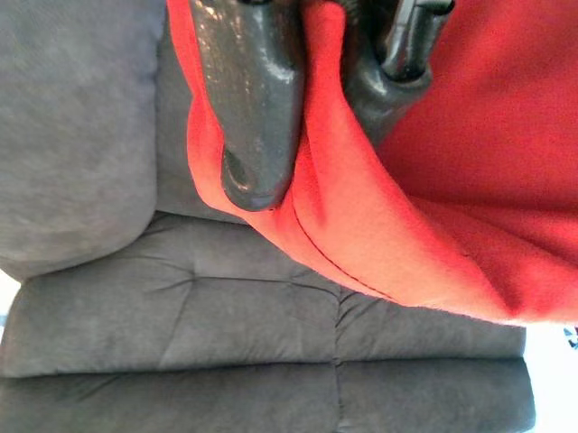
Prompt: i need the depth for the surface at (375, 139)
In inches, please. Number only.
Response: 2.4

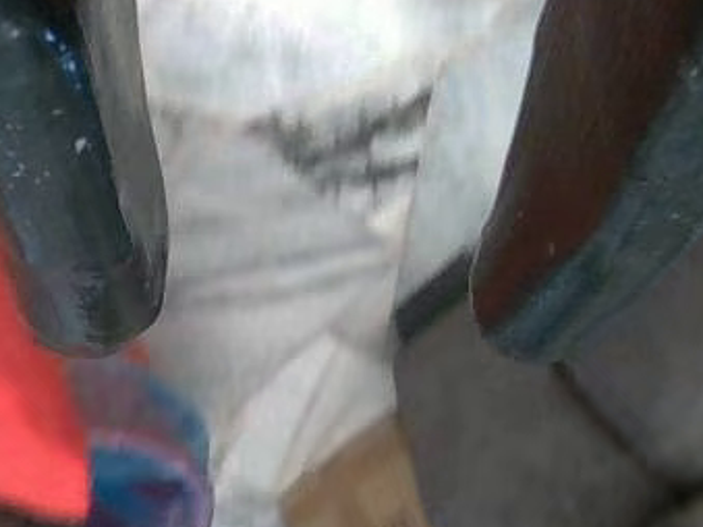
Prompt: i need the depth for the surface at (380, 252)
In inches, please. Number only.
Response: 39.0

